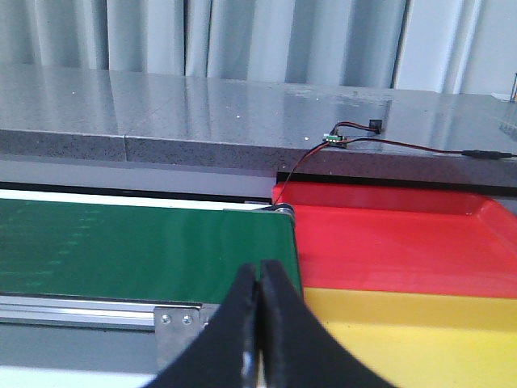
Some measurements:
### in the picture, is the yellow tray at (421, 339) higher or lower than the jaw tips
Lower

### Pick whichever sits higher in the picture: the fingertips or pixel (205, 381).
The fingertips

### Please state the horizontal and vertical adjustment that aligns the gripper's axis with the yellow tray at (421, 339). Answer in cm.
Right 14 centimeters / down 19 centimeters

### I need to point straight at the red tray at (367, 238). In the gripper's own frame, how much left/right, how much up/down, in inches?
Right 6 inches / down 7 inches

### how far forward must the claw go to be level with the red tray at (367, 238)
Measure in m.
0.37 meters

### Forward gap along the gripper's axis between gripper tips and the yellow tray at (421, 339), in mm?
192 millimeters

